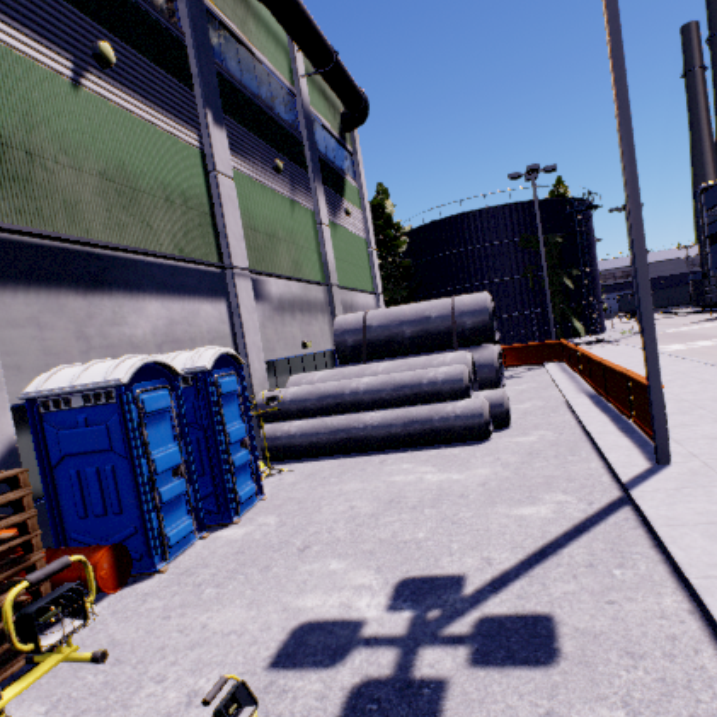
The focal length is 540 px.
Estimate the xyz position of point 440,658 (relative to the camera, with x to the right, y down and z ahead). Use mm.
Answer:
(691, 2512, 4439)

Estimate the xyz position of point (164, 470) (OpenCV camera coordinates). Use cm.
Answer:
(-276, 163, 798)

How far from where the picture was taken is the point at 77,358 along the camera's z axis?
9.41 metres

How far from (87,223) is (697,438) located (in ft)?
37.5

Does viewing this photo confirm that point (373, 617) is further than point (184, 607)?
No

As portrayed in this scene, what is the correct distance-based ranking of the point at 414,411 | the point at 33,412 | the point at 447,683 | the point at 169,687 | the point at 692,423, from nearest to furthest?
the point at 447,683 < the point at 169,687 < the point at 33,412 < the point at 692,423 < the point at 414,411

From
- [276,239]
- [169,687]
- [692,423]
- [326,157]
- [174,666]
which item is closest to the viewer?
[169,687]

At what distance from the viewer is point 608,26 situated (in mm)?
7835

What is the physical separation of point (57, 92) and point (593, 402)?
13.5 m

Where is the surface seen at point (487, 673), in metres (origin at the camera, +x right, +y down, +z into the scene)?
(1.02, 2.47, 4.13)

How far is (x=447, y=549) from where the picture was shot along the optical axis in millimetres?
6644

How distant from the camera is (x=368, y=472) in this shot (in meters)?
11.2

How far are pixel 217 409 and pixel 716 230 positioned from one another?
76.6m

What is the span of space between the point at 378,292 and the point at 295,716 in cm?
2675

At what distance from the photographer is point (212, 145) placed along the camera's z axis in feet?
47.5

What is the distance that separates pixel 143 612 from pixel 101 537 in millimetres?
1743

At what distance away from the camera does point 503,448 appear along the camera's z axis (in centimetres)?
1135

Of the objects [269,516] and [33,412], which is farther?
[269,516]

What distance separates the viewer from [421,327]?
18488mm

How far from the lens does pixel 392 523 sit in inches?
311

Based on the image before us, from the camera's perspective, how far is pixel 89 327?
9.77m

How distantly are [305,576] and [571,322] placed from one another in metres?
44.5

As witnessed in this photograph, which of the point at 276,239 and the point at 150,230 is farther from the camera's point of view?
the point at 276,239
